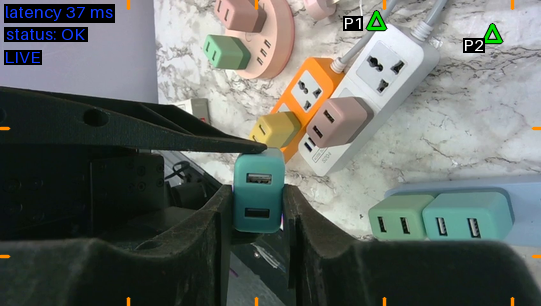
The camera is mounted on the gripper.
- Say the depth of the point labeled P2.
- 19.7 centimetres
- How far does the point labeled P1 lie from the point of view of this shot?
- 23.5 centimetres
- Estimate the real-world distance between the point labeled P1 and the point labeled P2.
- 8.4 centimetres
